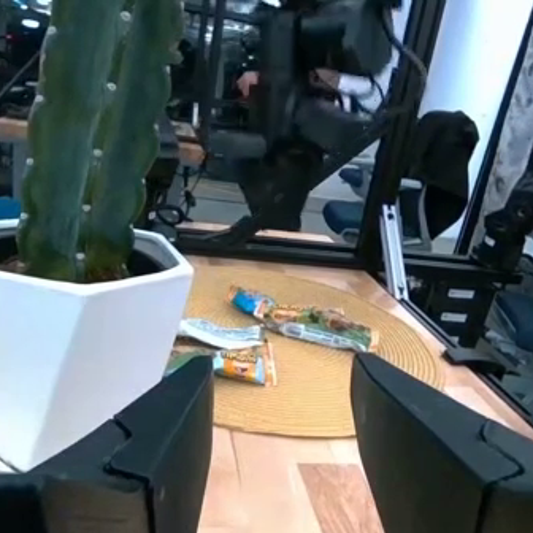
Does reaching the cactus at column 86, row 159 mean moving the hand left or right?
left
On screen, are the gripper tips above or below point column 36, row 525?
above
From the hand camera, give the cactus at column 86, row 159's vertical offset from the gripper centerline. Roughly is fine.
28 millimeters up
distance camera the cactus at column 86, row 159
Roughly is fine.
approximately 267 millimeters
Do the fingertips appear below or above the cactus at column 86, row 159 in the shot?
below
